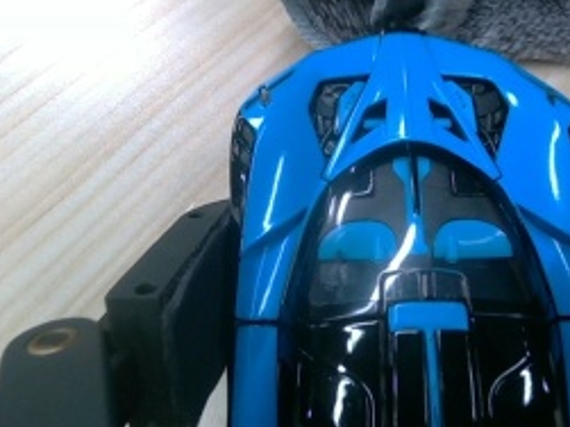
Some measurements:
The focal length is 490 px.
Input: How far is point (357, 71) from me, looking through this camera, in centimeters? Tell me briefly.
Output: The distance between the lens and point (357, 71) is 9 cm.
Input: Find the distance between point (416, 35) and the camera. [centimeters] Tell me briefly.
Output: The distance between the lens and point (416, 35) is 9 cm.
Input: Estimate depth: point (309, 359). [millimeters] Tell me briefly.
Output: The range from the camera to point (309, 359) is 79 mm.
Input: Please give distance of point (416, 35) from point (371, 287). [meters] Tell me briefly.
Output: The distance separating point (416, 35) and point (371, 287) is roughly 0.05 m.
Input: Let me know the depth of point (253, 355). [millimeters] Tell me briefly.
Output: Relative to the camera, point (253, 355) sits at a depth of 80 mm.
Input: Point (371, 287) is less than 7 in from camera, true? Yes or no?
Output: Yes
